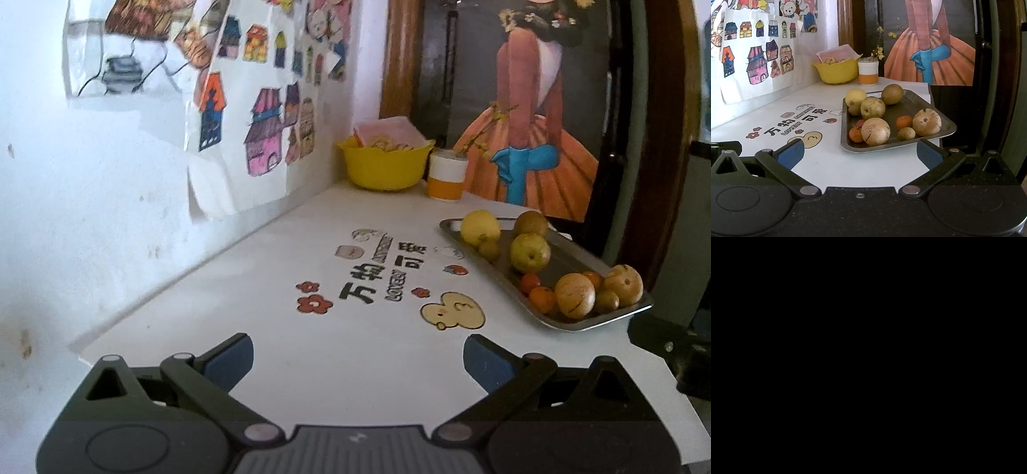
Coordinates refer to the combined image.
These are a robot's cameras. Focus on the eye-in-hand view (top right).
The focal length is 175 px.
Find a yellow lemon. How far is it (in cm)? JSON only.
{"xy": [855, 97], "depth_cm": 42.3}
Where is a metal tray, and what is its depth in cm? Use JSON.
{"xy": [947, 124], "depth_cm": 28.6}
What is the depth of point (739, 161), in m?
0.064
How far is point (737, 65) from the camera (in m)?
0.385
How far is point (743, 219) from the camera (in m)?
0.033
